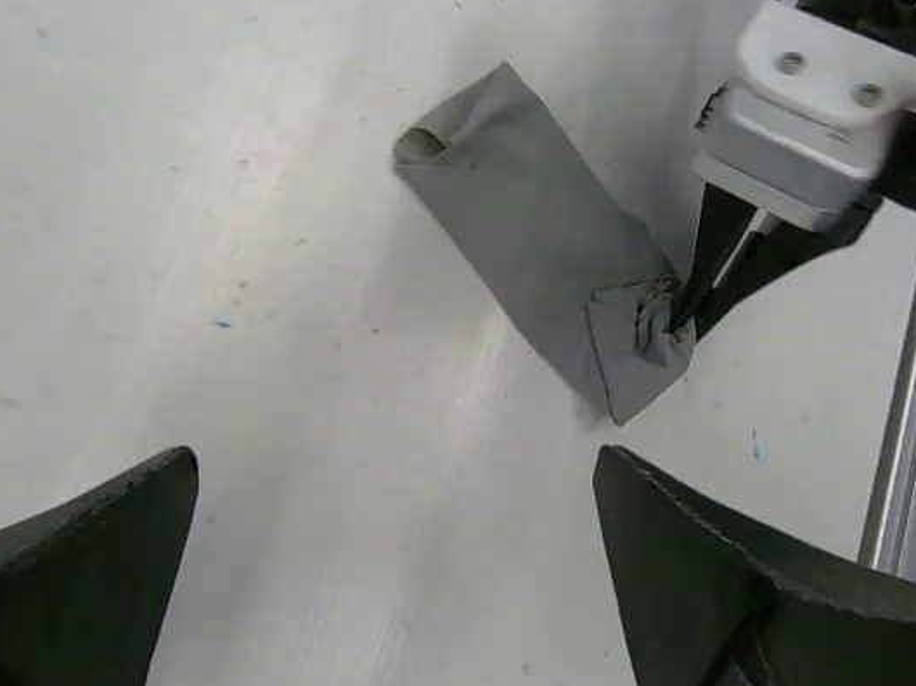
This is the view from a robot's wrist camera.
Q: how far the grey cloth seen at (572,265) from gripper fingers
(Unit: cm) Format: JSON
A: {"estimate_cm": 20.2}
